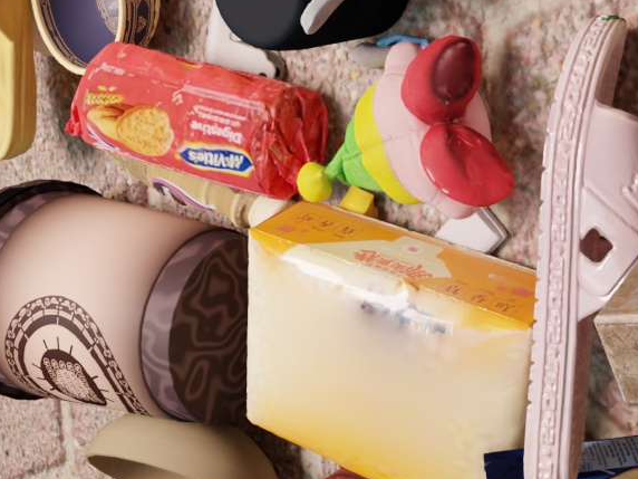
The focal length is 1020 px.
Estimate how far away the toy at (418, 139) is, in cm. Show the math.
Endpoints: (297, 179), (514, 178)
Actual size ≈ 12.8 cm
Size in the image = √((514 - 297)² + (179 - 178)²) = 217 px
Depth = focal length × actual size / size in the image = 1020 × 12.8 / 217 = 60.2 cm
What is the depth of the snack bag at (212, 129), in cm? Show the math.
Endpoints: (76, 90), (325, 151)
Actual size ≈ 17.1 cm
Size in the image = √((325 - 76)² + (151 - 90)²) = 256 px
Depth = focal length × actual size / size in the image = 1020 × 17.1 / 256 = 68.1 cm
